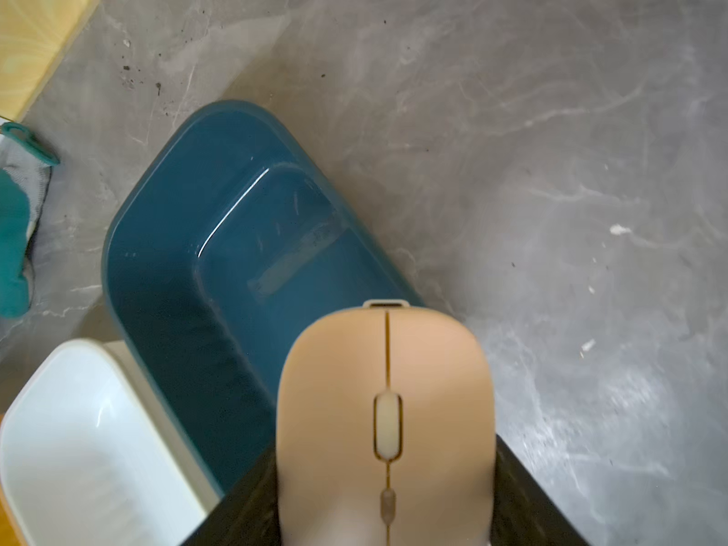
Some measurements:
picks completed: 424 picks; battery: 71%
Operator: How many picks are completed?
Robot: 424 picks are completed.
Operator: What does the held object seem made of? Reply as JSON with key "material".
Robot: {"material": "plastic"}
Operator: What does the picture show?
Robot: A gripper holds a pale pink computer mouse over a grey marbled surface, with a dark blue tub and a white tub nearby.
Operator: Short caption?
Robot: Gripper holding a computer mouse
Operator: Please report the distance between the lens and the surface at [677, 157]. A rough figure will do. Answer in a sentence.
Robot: From the viewpoint of this photo, the surface at [677, 157] is 17 centimetres away.
